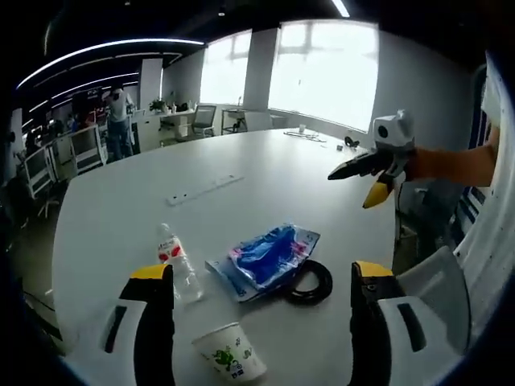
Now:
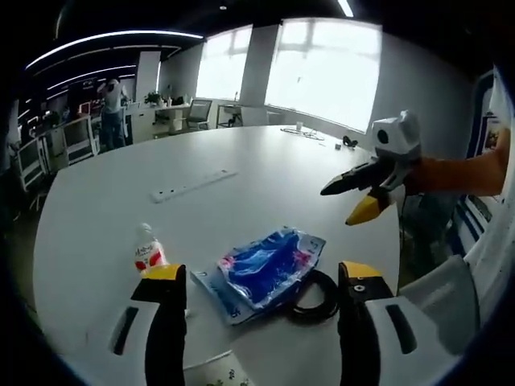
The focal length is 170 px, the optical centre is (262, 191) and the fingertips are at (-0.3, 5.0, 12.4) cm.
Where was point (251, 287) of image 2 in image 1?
[255, 271]
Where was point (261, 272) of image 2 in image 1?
[263, 259]
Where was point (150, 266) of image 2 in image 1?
[172, 257]
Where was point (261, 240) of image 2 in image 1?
[264, 235]
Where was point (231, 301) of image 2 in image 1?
[239, 283]
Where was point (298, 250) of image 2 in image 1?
[294, 242]
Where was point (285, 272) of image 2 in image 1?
[283, 259]
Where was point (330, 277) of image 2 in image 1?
[324, 266]
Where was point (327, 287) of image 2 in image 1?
[321, 274]
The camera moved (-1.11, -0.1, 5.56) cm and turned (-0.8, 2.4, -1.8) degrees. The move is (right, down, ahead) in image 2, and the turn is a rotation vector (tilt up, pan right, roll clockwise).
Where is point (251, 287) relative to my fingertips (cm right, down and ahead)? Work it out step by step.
Match in image 1: (255, 271)
Lens distortion: too large to triangulate
Depth by eye: about 19.3 cm
Right of the camera: about -1.4 cm
Down from the camera: about 12.3 cm
From the fingertips = (right, down, depth) - fingertips = (-1.4, 12.3, 19.3) - (-0.3, 5.0, 12.4) = (-1.1, 7.3, 6.9) cm
Is that point where the fingertips would close? no
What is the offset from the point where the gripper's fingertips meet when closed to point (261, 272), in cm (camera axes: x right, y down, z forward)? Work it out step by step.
Match in image 1: (263, 259)
Lens distortion: too large to triangulate
Depth by eye: about 21.1 cm
Right of the camera: about -0.2 cm
Down from the camera: about 10.9 cm
From the fingertips = (right, down, depth) - fingertips = (-0.2, 10.9, 21.1) - (-0.3, 5.0, 12.4) = (0.1, 5.9, 8.7) cm
Is that point where the fingertips would close? no
